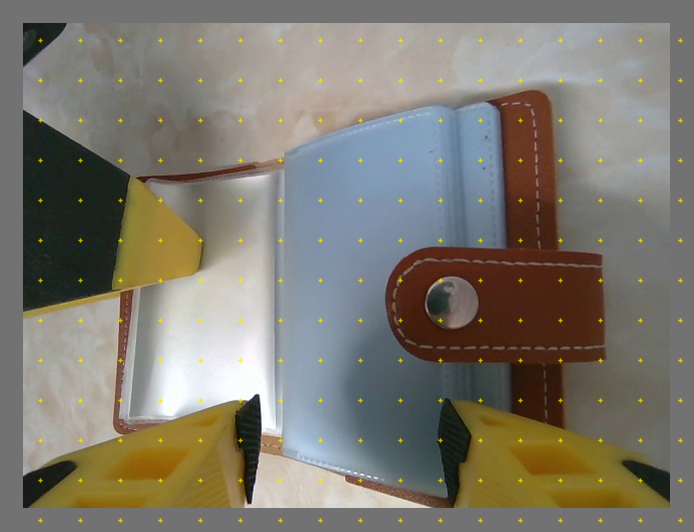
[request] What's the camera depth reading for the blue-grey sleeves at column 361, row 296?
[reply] The distance from the camera to the blue-grey sleeves at column 361, row 296 is 10.8 cm.
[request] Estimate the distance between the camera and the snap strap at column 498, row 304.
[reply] In camera coordinates, the snap strap at column 498, row 304 has a depth of 8.0 cm.
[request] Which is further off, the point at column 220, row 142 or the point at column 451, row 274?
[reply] Of the point at column 220, row 142 and the point at column 451, row 274, the more remote from the camera is the point at column 220, row 142.
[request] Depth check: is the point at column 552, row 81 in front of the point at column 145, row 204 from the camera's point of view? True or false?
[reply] true
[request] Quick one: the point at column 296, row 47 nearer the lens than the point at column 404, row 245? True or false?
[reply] false
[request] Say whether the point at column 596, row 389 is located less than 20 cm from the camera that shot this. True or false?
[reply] true
